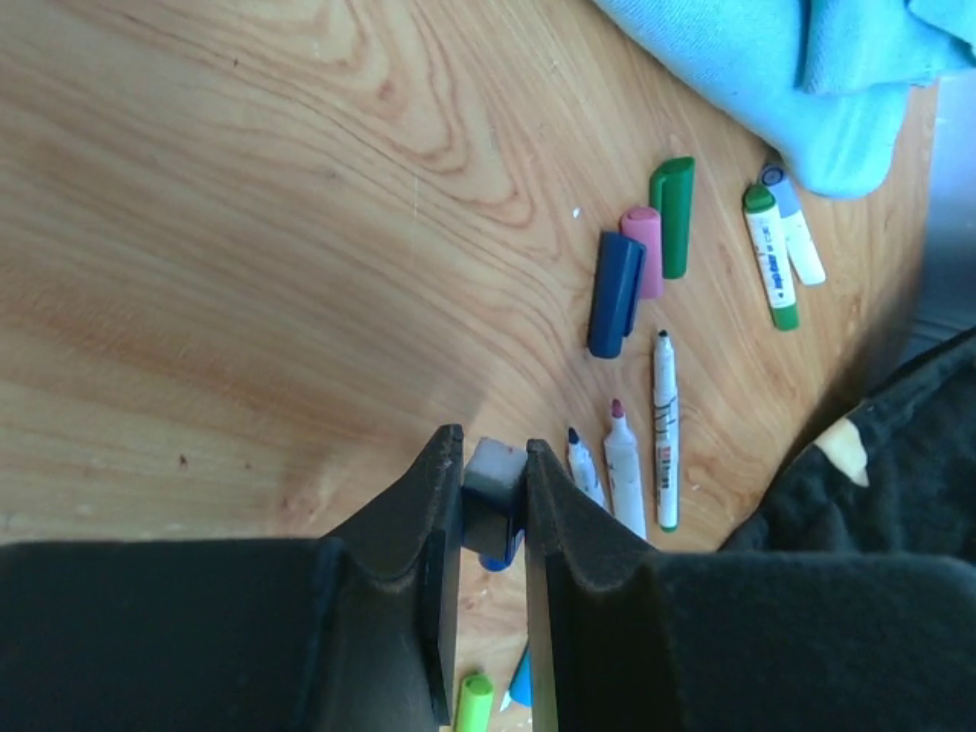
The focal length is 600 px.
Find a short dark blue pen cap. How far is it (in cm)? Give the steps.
Pixel: (621, 258)
Edges: (608, 357), (624, 237)
Size in pixels = √((624 - 608)² + (357 - 237)²) = 121 px
Actual size ≈ 4.0 cm
Distance = focal length · actual size / size in pixels = 600 · 4.0 / 121 = 19.8 cm
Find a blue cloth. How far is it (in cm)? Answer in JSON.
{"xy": [815, 75], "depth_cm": 18.3}
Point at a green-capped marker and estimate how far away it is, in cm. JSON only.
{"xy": [760, 209], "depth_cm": 25.5}
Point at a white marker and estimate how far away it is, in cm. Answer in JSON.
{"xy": [581, 461], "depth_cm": 21.8}
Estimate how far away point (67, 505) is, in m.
0.10
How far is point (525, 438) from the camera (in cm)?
19.9
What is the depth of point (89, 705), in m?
0.03
